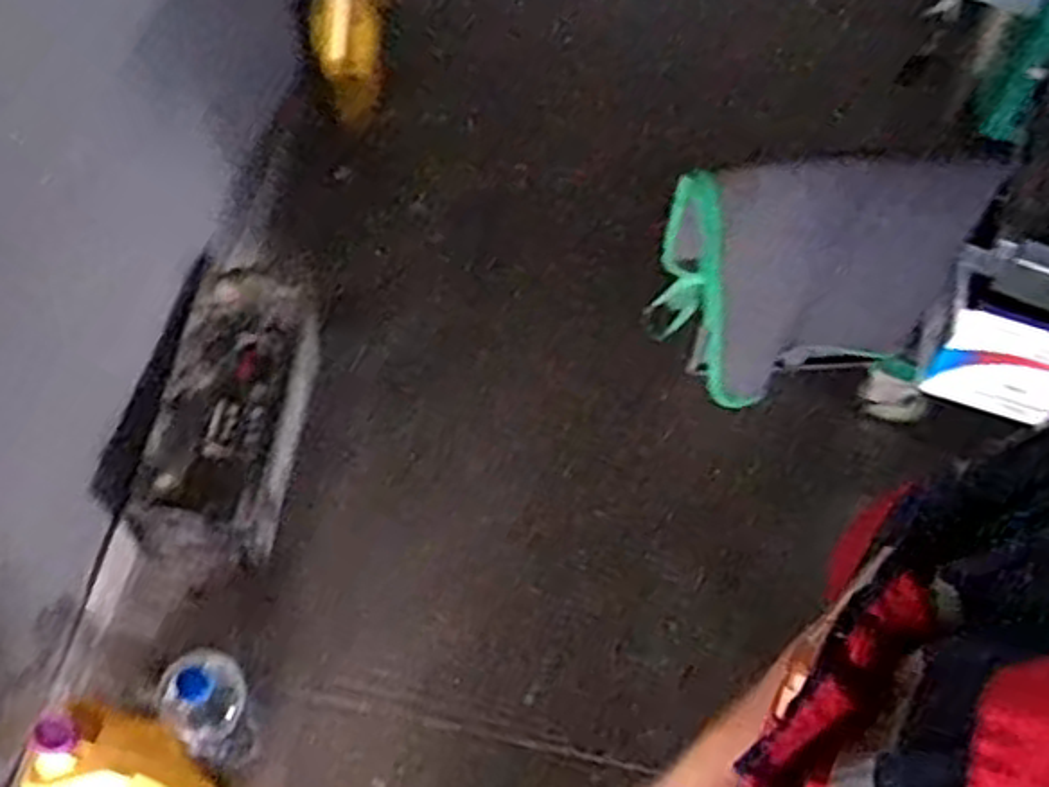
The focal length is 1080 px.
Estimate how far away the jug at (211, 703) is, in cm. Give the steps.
Edges: (211, 648), (211, 769)
Actual size ≈ 15.5 cm
Size in pixels = 769 − 648 = 121 px
Distance from the camera = focal length × actual size ÷ size in pixels = 1080 × 15.5 ÷ 121 = 138.3 cm
